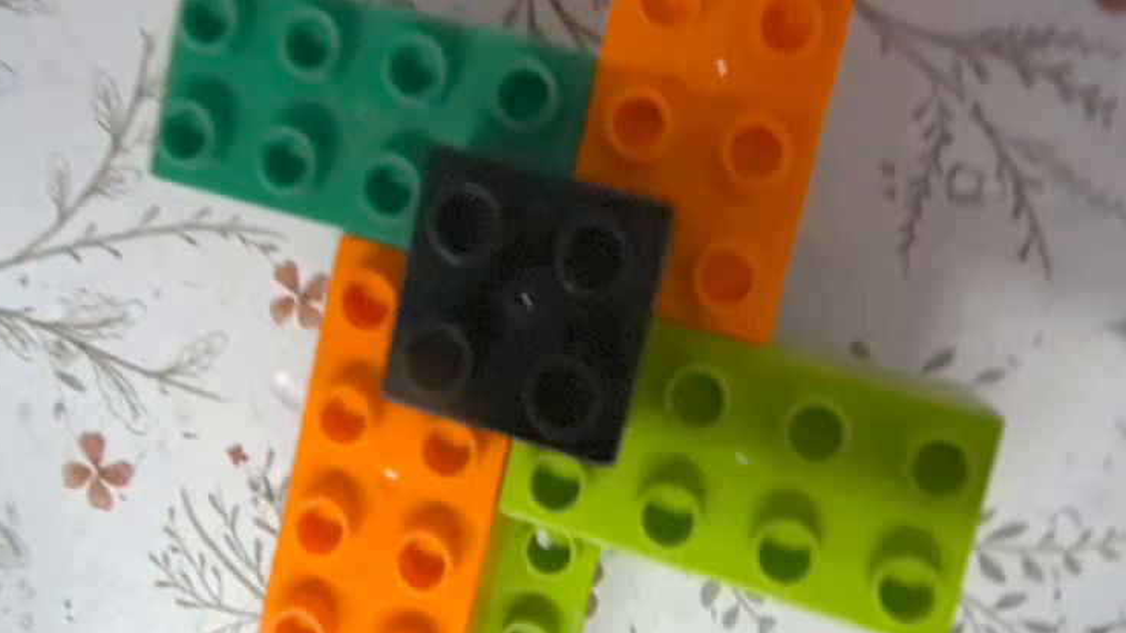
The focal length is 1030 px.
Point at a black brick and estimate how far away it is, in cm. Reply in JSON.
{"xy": [527, 304], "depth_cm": 12.8}
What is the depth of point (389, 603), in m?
0.15
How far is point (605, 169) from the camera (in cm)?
14.5
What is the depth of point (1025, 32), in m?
0.17
